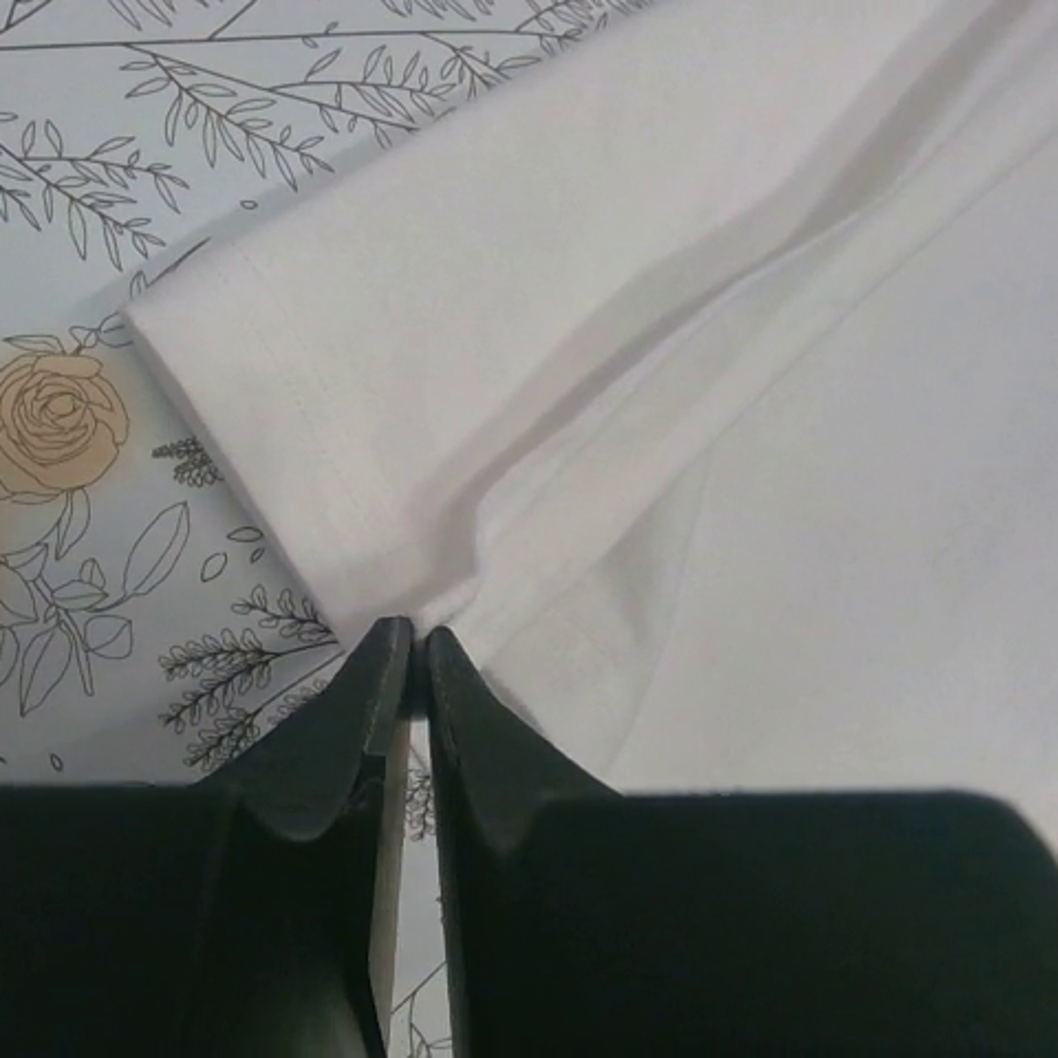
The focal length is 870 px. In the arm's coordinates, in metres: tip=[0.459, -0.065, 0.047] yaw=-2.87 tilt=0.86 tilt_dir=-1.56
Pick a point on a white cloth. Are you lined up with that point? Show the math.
White cloth: at (706, 380)
Where the gripper would land if it went straight down: (413, 641)
Gap right in the image ≈ 0.072 m
Gap up in the image ≈ 0.050 m
Image right, in the arm's axes = (cos(yaw), sin(yaw)) = (cos(-2.87), sin(-2.87)) = (-0.963, -0.268)
Image up, in the arm's axes = (-sin(yaw), cos(yaw)) = (0.268, -0.963)
Move = gap right × image right + gap up × image up = 0.072 × (-0.963, -0.268) + 0.050 × (0.268, -0.963) = (-0.056, -0.067) m
Goal = tip + move = (0.459, -0.065) + (-0.056, -0.067) = (0.403, -0.132) m
Distance to move = √((-0.056)² + (-0.067)²) = 0.087 m
Lined up (within 0.02 m)? 0.087 ≥ 0.02, so no
